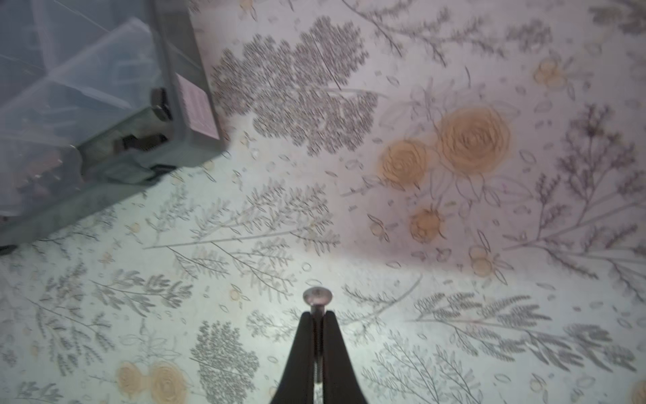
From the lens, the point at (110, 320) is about 0.205 m away.
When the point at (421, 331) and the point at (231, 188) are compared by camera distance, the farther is the point at (231, 188).
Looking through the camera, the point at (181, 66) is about 0.146 m away.
